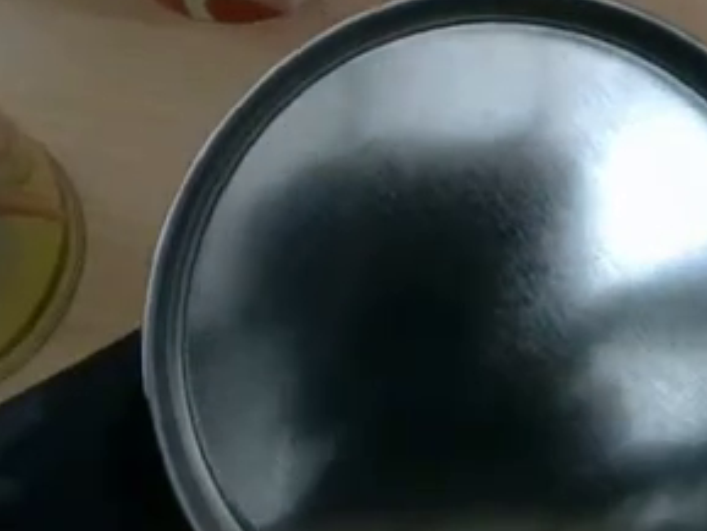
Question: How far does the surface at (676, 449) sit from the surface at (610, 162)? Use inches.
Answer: roughly 1.2 in

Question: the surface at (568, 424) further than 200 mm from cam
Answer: no

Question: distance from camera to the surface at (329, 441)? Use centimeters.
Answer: roughly 8.5 cm

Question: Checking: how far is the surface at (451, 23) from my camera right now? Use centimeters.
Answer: roughly 8.9 cm

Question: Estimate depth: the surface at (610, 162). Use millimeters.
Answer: roughly 85 mm

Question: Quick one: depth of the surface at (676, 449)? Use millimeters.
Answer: roughly 80 mm

